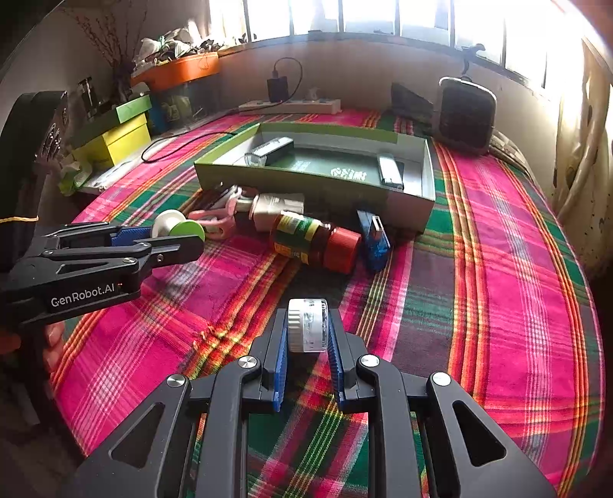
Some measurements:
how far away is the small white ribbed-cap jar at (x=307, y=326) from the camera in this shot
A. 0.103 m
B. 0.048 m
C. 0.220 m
A
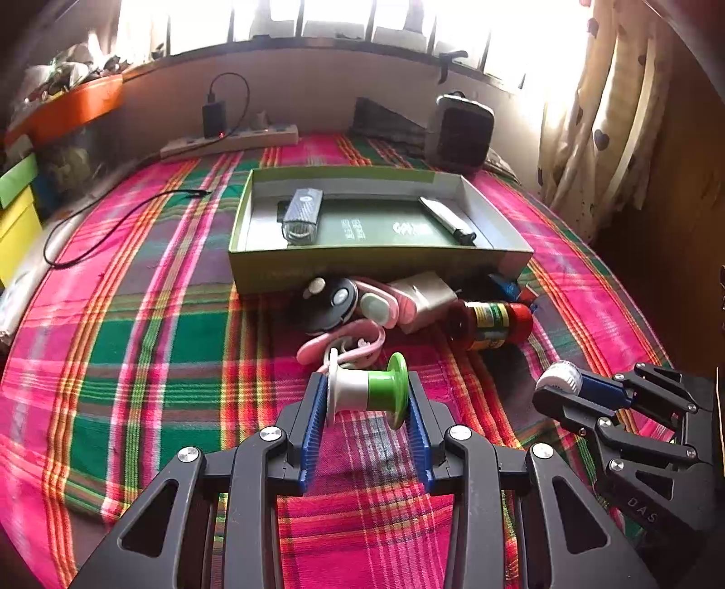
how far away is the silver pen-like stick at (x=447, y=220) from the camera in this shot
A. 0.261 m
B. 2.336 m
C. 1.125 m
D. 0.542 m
A
